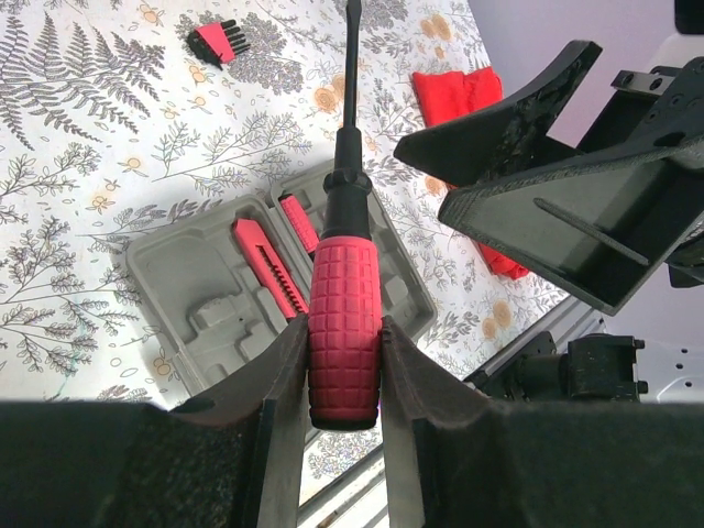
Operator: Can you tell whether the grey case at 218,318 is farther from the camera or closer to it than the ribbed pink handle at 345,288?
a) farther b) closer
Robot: a
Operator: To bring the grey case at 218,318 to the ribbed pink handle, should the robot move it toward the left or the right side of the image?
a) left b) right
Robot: b
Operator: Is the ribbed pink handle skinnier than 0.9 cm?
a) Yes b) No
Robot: b
